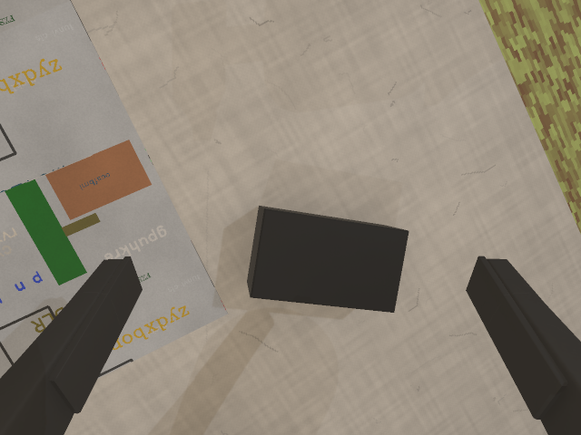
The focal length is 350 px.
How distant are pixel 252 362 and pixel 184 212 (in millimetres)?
91

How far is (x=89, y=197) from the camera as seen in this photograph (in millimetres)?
173

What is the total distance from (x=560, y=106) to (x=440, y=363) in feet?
3.305

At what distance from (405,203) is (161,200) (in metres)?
0.134

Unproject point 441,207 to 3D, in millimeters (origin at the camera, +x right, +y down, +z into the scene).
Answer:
(89, -6, 207)

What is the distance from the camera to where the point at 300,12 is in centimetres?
18.4

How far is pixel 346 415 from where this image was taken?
8.16 inches

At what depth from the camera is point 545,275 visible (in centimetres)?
22.4

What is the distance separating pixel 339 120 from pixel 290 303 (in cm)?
10.4

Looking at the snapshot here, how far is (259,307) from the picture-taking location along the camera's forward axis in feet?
0.632

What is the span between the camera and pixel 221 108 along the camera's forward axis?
18.1 centimetres

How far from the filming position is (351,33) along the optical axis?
18.9 cm

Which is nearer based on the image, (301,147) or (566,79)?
(301,147)

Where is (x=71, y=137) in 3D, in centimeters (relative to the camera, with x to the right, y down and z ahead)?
(-10.5, -3.9, 16.9)

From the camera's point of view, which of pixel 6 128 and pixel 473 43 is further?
pixel 473 43

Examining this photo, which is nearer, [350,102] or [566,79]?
[350,102]
